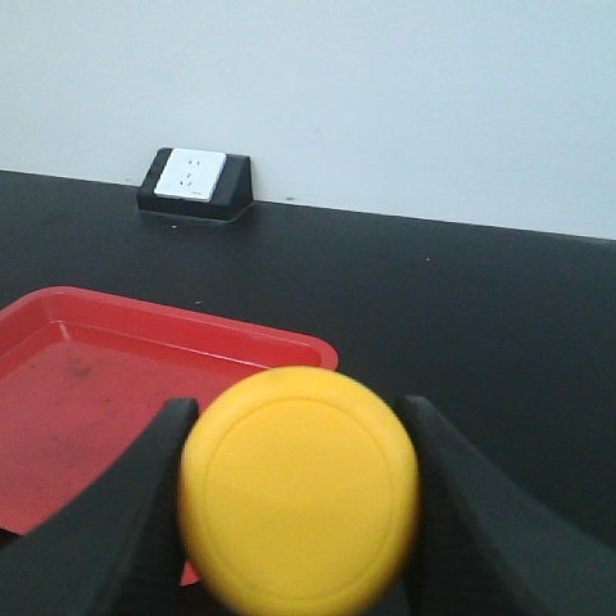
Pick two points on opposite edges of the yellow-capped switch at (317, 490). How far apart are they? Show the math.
Physical size: about 3.8 cm
Edges: (179, 490), (419, 490)
Size in pixels = 419 - 179 = 240 px
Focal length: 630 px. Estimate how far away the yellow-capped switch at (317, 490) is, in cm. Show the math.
Distance from the camera = focal length * physical size / size in pixels = 630 * 3.8 / 240 = 10.0 cm
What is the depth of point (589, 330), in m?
0.64
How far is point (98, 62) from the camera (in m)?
0.94
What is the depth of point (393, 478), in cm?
10.2
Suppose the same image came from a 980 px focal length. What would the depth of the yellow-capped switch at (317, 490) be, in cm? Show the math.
Distance from the camera = focal length * physical size / size in pixels = 980 * 3.8 / 240 = 15.5 cm
